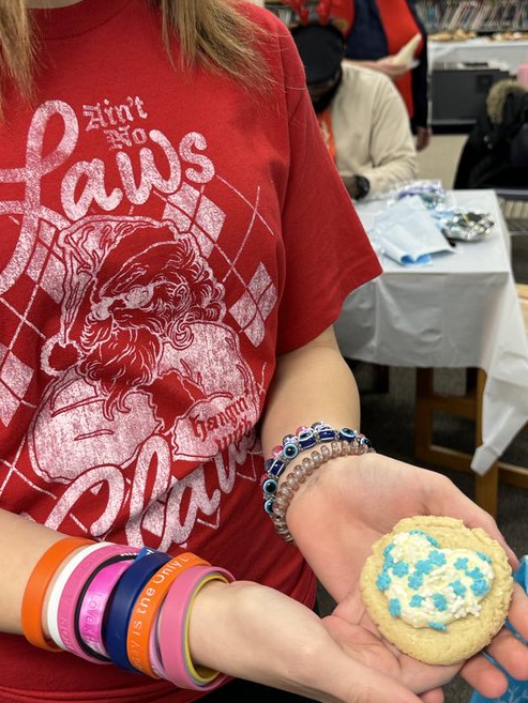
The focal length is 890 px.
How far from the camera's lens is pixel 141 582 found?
64cm

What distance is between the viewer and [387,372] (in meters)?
3.52

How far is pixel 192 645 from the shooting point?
2.06ft

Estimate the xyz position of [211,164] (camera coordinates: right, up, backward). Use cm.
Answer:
(-4, 16, -76)

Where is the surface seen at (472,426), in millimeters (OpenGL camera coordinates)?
(766, -275, -3252)

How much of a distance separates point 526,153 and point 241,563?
3.95 m

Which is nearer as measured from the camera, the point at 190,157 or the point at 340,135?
the point at 190,157

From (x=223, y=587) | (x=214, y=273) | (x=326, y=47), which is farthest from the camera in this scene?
(x=326, y=47)

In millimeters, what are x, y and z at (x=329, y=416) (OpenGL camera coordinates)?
(63, -63, -855)

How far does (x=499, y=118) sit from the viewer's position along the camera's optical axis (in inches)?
173

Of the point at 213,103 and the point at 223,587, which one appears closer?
the point at 223,587

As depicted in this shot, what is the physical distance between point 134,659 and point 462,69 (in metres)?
8.61

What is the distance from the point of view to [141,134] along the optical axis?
736 millimetres

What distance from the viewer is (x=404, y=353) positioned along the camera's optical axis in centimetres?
252

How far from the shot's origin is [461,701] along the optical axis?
79.7 inches

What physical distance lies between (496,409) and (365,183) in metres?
1.00

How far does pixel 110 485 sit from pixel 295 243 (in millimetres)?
303

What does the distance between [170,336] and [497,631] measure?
0.38 m

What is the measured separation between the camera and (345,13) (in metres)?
4.31

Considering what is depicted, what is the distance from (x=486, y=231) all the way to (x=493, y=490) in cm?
77

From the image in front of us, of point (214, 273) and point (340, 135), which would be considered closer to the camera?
point (214, 273)

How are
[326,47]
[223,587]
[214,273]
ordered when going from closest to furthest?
[223,587] → [214,273] → [326,47]

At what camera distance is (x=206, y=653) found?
628 millimetres
